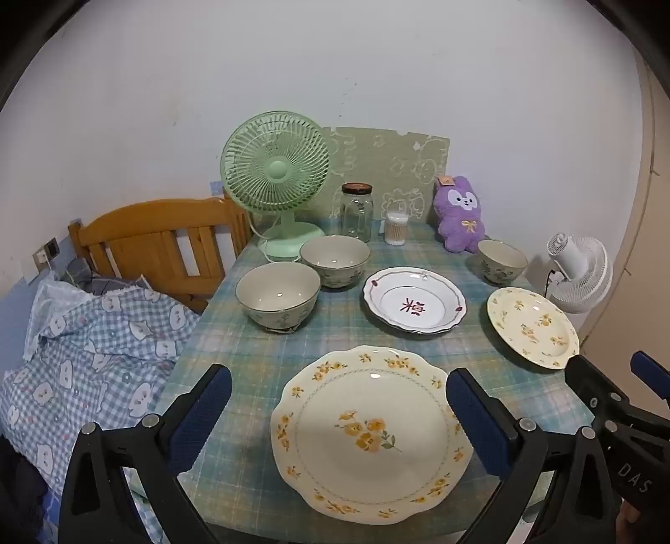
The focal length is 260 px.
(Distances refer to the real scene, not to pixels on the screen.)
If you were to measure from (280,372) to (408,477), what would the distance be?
0.686 ft

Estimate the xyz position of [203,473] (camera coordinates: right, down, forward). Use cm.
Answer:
(-14.9, 20.1, 20.4)

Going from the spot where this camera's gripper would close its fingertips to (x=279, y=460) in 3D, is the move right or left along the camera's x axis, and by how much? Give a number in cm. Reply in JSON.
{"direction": "left", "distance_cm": 5.5}

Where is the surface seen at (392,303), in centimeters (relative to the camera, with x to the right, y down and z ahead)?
(9.4, 2.0, 43.6)

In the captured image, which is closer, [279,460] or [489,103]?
[279,460]

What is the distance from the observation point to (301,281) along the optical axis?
406 millimetres

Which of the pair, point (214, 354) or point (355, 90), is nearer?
point (214, 354)

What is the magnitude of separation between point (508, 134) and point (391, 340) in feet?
2.29

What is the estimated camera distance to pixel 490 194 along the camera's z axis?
2.140 feet

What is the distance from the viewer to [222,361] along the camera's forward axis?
33.6cm

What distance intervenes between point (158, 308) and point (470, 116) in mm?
1156

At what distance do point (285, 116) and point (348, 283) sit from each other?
328 mm

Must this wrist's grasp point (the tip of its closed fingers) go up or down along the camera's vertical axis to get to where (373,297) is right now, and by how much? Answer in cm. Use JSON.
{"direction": "up", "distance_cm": 2.6}

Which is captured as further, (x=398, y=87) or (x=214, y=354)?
(x=398, y=87)

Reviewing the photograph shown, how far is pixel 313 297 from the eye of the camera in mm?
347

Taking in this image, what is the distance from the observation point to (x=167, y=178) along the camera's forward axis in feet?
2.05

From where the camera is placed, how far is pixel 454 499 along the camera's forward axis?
18.3cm

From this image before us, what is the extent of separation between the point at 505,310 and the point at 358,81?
0.63m

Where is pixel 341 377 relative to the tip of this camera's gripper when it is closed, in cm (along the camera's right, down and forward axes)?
(0.5, 7.0, 17.3)

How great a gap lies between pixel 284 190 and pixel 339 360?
326mm

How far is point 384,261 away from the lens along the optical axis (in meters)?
0.56

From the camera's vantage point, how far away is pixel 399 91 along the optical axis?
1.637ft

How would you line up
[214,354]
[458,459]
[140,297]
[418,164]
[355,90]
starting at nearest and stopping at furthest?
[458,459] → [214,354] → [355,90] → [418,164] → [140,297]

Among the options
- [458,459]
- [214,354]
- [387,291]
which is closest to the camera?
[458,459]

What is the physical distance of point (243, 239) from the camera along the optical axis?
72.7cm

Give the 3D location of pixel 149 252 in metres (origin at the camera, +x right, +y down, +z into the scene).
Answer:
(-0.691, -0.145, 0.754)

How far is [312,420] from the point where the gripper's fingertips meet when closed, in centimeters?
17.2
